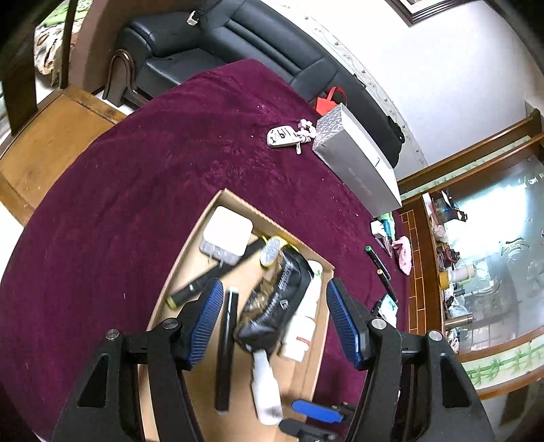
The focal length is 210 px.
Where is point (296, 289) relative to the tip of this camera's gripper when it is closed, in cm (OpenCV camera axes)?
(2.6, 3.2, 9.7)

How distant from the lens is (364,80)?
115.6 cm

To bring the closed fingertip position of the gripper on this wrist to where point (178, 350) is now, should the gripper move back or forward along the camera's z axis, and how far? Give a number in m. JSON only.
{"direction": "back", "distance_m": 0.068}

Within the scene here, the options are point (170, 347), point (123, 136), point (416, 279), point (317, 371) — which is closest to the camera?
point (170, 347)

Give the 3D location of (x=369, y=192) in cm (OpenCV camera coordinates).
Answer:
(25.1, -9.8, 49.6)

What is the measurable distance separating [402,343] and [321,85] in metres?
1.428

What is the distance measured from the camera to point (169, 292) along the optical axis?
172 millimetres

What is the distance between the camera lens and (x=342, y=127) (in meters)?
0.385

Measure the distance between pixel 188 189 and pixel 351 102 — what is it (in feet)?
4.592

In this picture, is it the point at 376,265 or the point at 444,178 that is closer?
the point at 376,265

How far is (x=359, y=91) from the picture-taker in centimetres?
114.2

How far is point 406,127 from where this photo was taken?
1.346m

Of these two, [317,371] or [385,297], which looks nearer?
[317,371]

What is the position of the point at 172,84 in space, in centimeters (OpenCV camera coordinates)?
(-47.0, -67.7, 71.2)

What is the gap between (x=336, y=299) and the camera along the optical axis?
98mm

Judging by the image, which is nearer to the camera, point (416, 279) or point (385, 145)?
point (416, 279)

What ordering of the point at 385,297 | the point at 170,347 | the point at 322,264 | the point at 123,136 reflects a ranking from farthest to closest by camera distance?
the point at 385,297, the point at 322,264, the point at 123,136, the point at 170,347

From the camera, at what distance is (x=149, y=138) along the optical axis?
0.660 feet

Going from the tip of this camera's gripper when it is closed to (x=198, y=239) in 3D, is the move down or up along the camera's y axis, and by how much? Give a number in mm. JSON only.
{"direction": "up", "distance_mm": 24}

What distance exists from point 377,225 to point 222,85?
509 millimetres

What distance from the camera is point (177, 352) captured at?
2.43 inches

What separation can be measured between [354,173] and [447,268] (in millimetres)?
1089

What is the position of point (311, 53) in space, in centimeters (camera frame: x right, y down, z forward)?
(24.0, -110.1, 94.3)

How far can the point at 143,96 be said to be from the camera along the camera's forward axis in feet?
2.563

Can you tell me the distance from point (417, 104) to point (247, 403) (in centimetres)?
195.4

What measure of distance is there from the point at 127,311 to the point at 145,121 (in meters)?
0.220

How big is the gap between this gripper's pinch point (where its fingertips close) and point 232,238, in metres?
0.093
